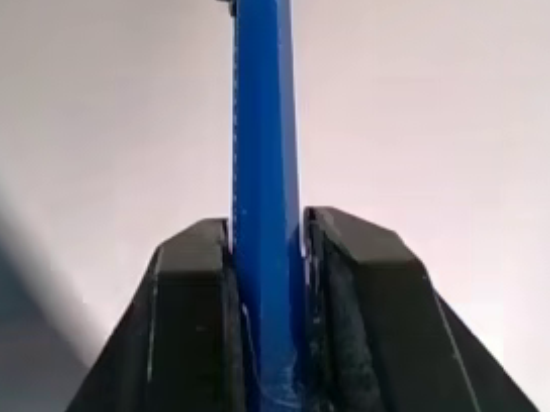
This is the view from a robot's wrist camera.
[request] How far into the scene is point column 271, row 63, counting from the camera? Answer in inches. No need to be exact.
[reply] 4
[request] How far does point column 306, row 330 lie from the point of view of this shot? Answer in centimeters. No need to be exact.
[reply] 8
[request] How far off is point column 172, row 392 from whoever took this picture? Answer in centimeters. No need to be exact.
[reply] 6
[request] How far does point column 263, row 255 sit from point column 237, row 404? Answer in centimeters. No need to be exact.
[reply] 2
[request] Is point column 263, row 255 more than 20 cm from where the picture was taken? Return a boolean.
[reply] false
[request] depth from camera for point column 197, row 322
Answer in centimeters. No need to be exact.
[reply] 7
